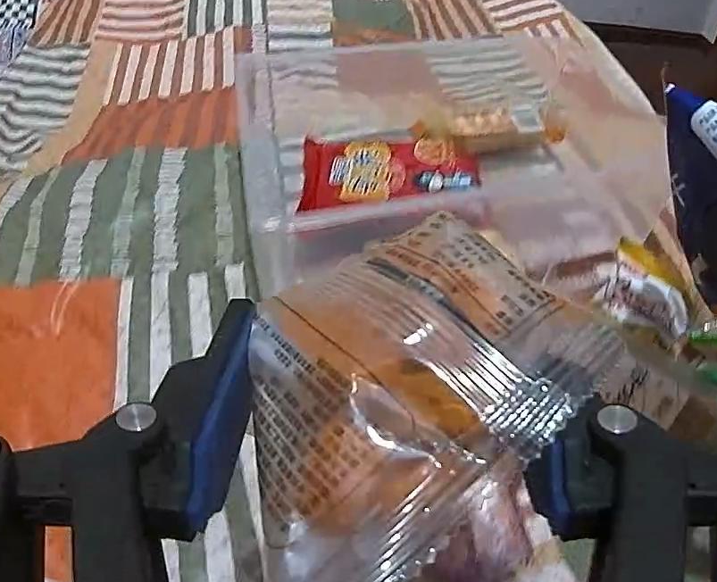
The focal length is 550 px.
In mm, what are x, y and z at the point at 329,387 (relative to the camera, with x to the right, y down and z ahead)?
(-5, 18, 99)

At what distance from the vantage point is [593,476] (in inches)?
2.98

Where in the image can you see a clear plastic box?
(264, 168)

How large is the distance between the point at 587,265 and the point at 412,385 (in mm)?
260

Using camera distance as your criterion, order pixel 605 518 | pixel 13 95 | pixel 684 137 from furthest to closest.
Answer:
pixel 13 95
pixel 684 137
pixel 605 518

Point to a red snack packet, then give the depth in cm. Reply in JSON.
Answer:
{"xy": [379, 172], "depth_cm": 32.8}

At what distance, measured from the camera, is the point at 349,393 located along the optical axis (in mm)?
97

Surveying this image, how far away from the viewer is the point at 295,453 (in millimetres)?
99

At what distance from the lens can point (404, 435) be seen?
0.303 feet

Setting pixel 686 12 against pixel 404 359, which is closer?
pixel 404 359

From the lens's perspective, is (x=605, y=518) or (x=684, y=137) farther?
(x=684, y=137)

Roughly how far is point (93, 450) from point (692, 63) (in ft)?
8.219

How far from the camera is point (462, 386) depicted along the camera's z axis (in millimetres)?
94

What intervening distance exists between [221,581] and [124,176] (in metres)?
0.276

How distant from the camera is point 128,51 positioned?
1.856ft

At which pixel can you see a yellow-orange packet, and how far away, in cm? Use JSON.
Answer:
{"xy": [487, 127], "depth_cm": 36.4}

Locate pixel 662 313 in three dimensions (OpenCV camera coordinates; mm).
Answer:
(155, 18, 253)

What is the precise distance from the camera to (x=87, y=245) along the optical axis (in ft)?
1.062

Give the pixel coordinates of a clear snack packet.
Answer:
(379, 427)

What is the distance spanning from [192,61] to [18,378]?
0.431 meters

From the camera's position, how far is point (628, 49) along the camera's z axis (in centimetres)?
185.6
